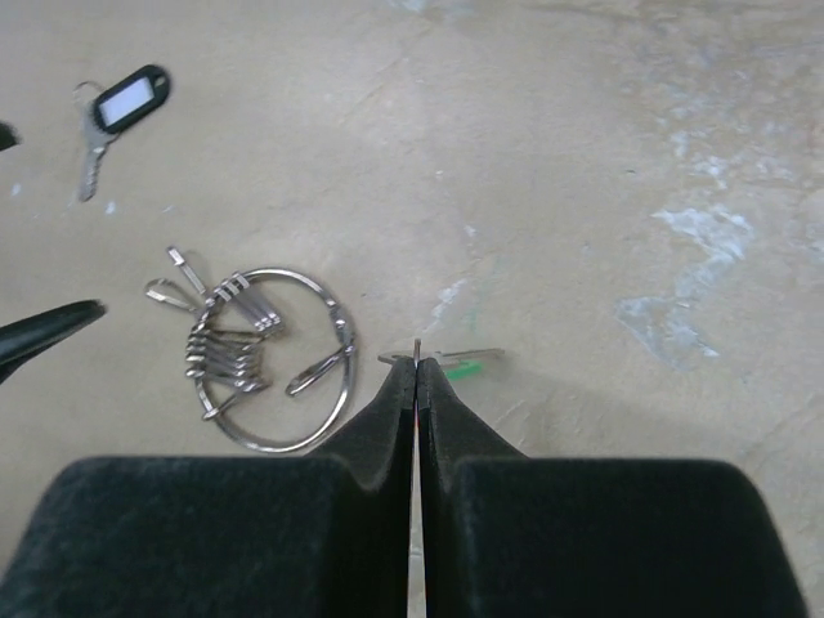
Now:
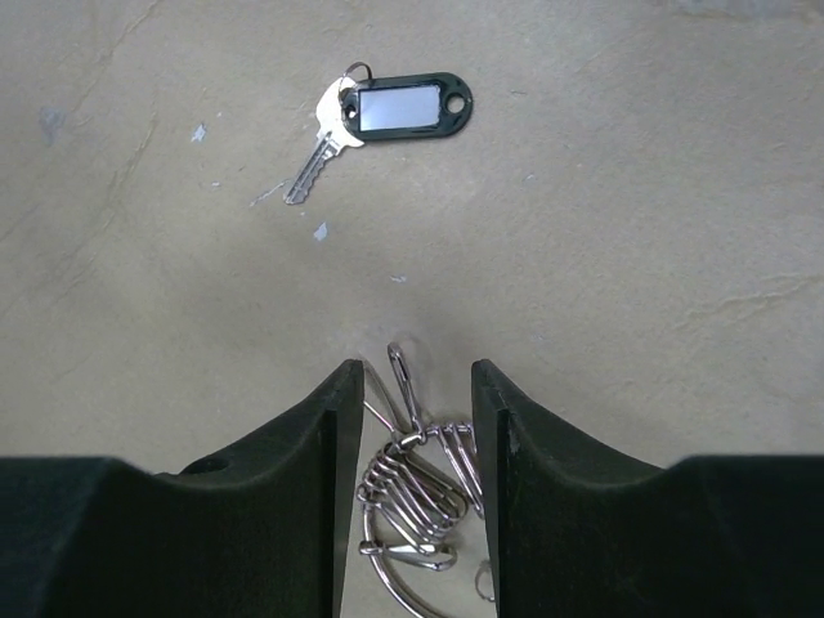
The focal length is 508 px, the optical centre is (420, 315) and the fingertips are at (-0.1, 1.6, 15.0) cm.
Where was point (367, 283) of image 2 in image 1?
[149, 223]
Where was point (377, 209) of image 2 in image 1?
[139, 171]
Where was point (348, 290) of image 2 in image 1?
[139, 235]
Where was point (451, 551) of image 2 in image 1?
[263, 379]
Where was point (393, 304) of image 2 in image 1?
[170, 227]
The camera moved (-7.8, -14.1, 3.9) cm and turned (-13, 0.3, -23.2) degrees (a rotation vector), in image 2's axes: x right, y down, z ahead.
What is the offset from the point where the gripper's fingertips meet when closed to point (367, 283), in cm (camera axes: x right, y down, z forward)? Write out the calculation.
Match in image 1: (149, 223)
Lens distortion: small
With the camera's turn undone = (149, 223) rotated by (13, -0.3, 23.2) degrees = (208, -15)
Disparity in y = -15 - 283 = -298 px
Pixels from centre = -15 - 315 = -330 px
Depth = (focal length * move down - pixels from centre * move ahead) / disparity = (508 * (-14.1) - (-330) * 3.9) / (-298) = (-7162.8 - (-1287)) / (-298) = -5875.8 / (-298) = 19.7 cm
Right of the camera = (x - centre x) * depth / focal length = (367 - 420) * 19.7 / 508 = -2.1 cm
Down from the camera = (y - centre y) * depth / focal length = (283 - 315) * 19.7 / 508 = -1.2 cm
From the fingertips = (right, down, depth) - fingertips = (-2.1, -1.2, 19.7) - (-0.1, 1.6, 15.0) = (-2.0, -2.8, 4.7) cm
Would the fingertips close on that exact spot? no
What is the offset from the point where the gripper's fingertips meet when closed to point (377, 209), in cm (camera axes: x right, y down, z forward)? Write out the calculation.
Match in image 1: (139, 171)
Lens distortion: small
With the camera's turn undone = (139, 171) rotated by (13, -0.3, 23.2) degrees = (215, -80)
Disparity in y = -80 - 209 = -289 px
Pixels from centre = -80 - 315 = -395 px
Depth = (focal length * move down - pixels from centre * move ahead) / disparity = (508 * (-14.1) - (-395) * 3.9) / (-289) = (-7162.8 - (-1540.5)) / (-289) = -5622.3 / (-289) = 19.5 cm
Right of the camera = (x - centre x) * depth / focal length = (377 - 420) * 19.5 / 508 = -1.7 cm
Down from the camera = (y - centre y) * depth / focal length = (209 - 315) * 19.5 / 508 = -4.1 cm
From the fingertips = (right, down, depth) - fingertips = (-1.7, -4.1, 19.5) - (-0.1, 1.6, 15.0) = (-1.6, -5.7, 4.5) cm
Would the fingertips close on that exact spot? no
